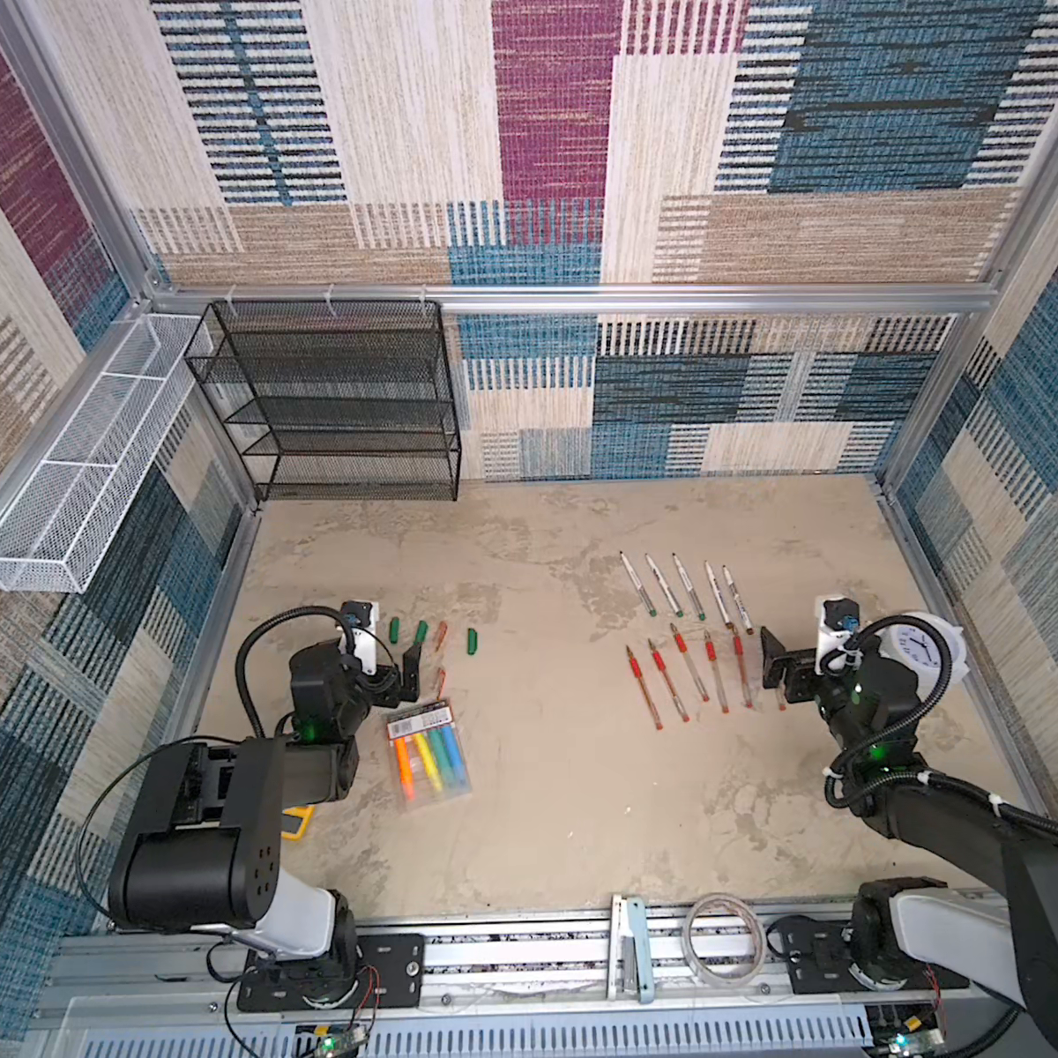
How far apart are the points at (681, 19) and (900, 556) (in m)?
0.839
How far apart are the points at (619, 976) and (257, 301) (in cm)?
96.6
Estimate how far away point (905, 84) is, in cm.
77.2
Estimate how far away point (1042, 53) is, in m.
0.755
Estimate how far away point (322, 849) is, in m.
0.838
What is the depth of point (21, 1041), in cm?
71.3
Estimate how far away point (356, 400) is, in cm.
111.5
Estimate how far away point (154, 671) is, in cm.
96.2
